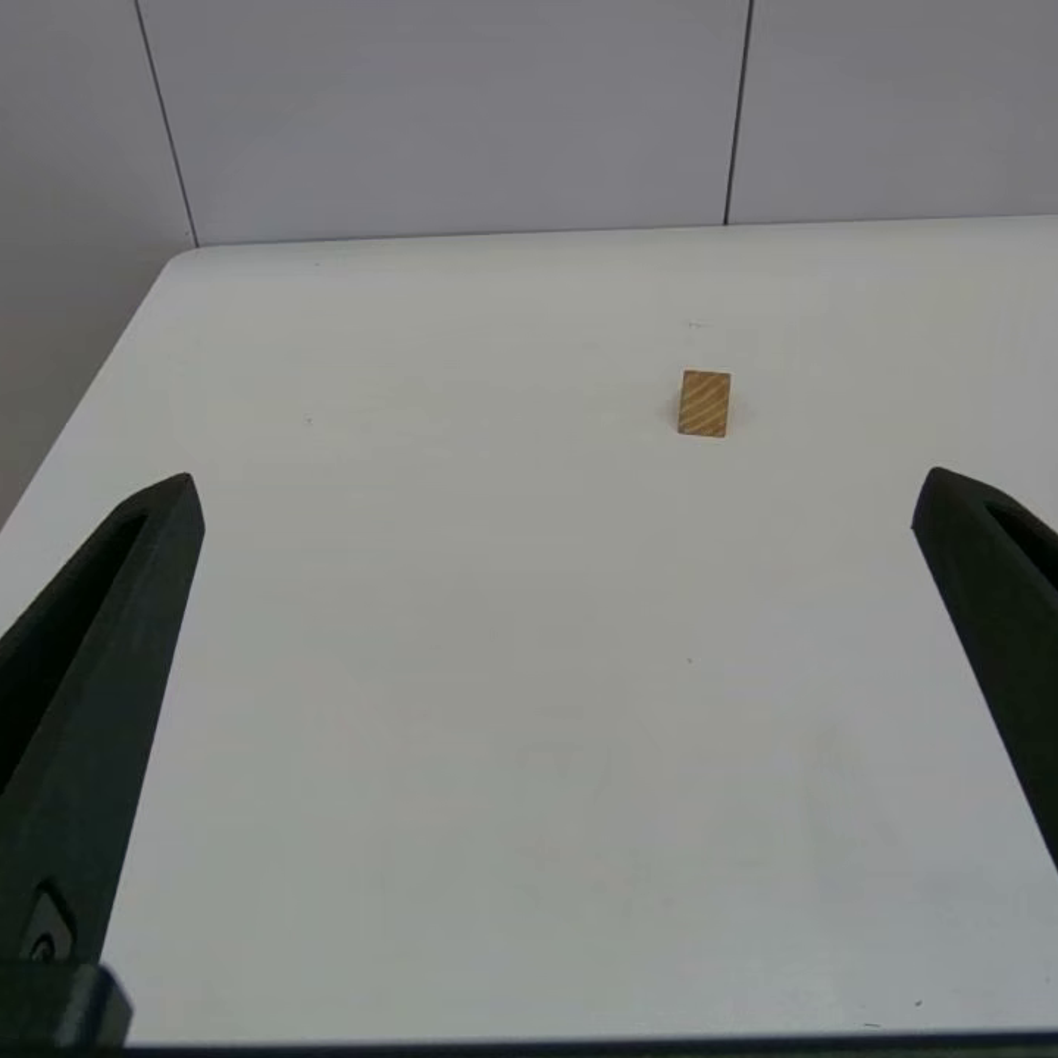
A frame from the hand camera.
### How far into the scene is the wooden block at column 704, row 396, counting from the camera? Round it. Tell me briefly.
Looks like 50 cm.

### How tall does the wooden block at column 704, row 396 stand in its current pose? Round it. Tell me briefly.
It stands 2 cm high.

